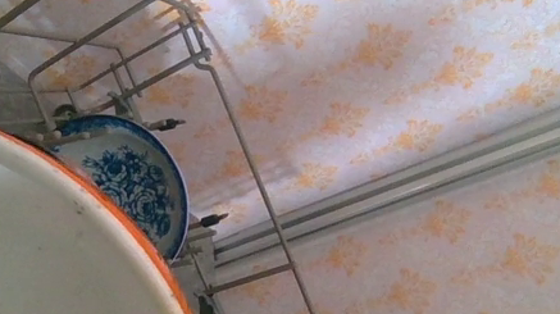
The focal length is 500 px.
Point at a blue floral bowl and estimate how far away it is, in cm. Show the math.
Pixel: (127, 162)
Edges: (78, 119), (188, 223)
Apparent size = sqrt((188 - 78)^2 + (223 - 119)^2) = 151 px
True size: about 9.9 cm
Depth = focal length * true size / apparent size = 500 * 9.9 / 151 = 32.8 cm
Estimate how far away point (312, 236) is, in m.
0.663
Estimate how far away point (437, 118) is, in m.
0.545
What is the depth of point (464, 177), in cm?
58.2
